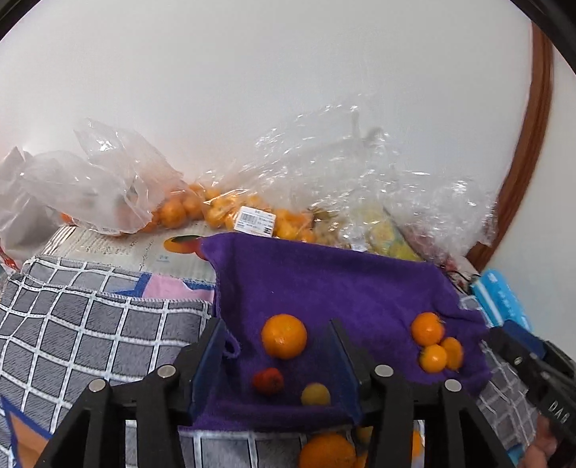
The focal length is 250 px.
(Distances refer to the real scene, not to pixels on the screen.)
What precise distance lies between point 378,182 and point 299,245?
0.177 meters

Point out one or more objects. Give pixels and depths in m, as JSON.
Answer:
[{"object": "checked cloth", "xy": [80, 332], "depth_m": 0.154}, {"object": "purple towel", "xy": [335, 288], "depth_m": 0.301}, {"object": "small red fruit", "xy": [268, 381], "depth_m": 0.161}, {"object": "small yellow fruit", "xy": [316, 394], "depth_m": 0.160}]

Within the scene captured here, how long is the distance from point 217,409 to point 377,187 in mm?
364

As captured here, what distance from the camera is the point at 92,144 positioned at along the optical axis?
17.4cm

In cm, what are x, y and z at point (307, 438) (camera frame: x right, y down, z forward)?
(1.8, 16.0, 14.3)

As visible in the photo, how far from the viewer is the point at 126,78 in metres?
0.274

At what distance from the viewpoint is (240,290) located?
25.5 centimetres

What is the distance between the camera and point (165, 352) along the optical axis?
0.170 meters

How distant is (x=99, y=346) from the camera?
0.505ft

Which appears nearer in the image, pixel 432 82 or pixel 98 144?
pixel 98 144

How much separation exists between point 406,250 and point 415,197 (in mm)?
89

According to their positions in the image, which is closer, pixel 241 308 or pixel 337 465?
pixel 337 465

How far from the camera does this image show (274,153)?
33.3cm

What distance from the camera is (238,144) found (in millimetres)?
374

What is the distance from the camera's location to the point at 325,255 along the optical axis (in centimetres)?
31.2

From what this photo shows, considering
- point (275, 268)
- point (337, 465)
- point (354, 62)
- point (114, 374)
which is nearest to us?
point (337, 465)

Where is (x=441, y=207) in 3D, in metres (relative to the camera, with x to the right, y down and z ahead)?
(0.239, -0.047, 0.326)

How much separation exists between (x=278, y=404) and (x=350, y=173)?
1.090 ft
